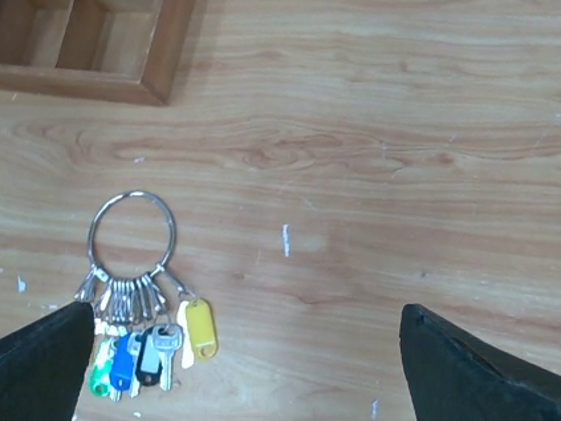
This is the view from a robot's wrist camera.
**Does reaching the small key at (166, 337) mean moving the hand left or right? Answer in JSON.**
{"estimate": "left"}

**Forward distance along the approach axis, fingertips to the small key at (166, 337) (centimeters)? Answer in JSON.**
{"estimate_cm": 13.7}

